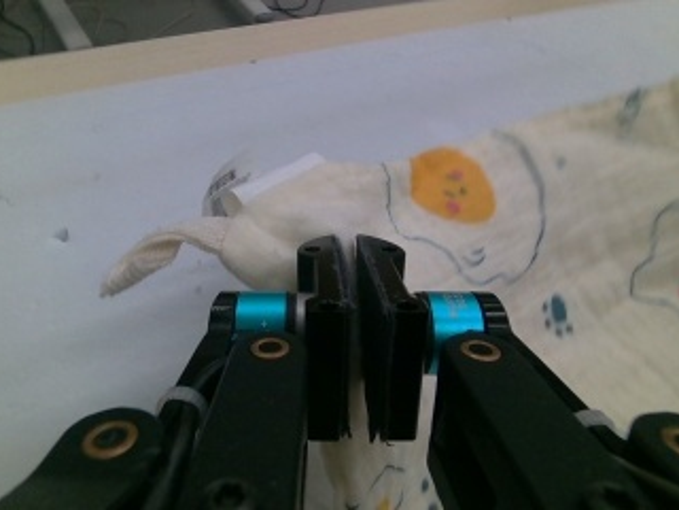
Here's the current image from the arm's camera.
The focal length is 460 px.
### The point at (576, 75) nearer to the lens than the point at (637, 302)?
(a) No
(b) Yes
a

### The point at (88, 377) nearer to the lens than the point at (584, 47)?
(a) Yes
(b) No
a

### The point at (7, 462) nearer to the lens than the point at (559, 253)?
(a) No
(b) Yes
b

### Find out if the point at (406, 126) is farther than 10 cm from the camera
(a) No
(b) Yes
b

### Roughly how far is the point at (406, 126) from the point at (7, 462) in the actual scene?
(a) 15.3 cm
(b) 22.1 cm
b

